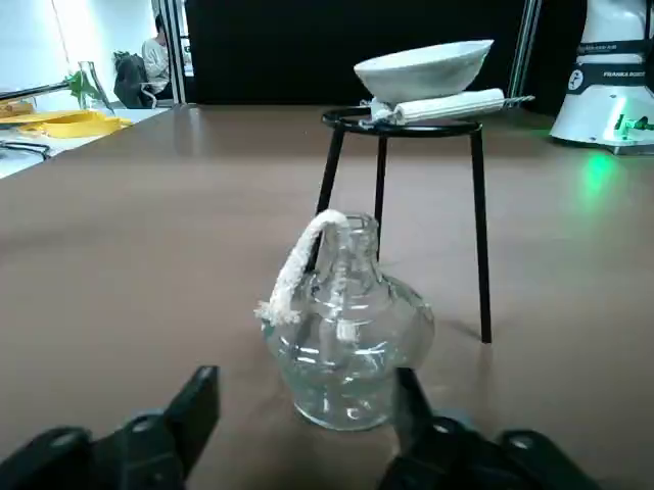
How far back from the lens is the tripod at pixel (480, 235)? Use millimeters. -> 214
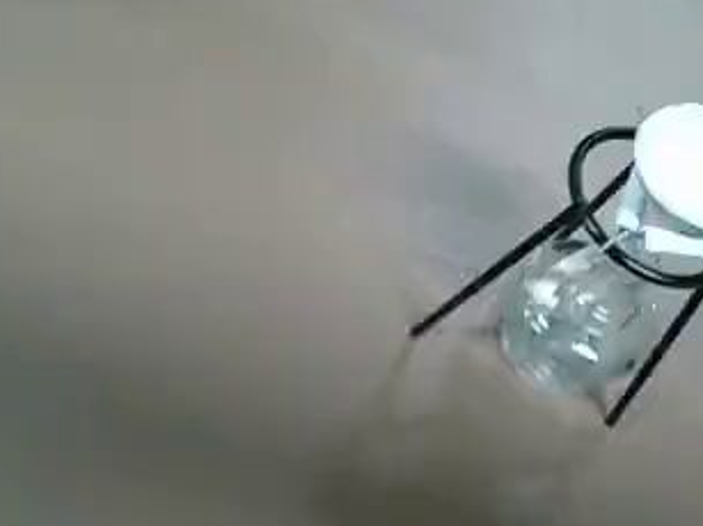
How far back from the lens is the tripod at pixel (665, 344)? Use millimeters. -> 406
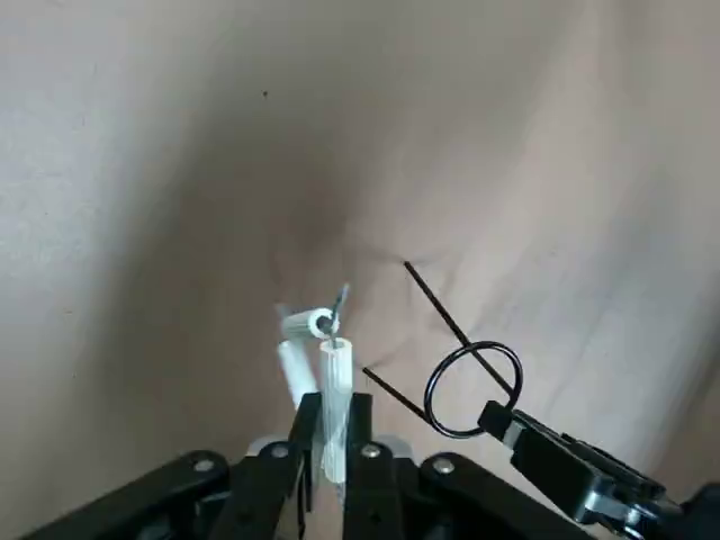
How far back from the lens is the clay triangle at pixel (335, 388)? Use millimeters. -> 147
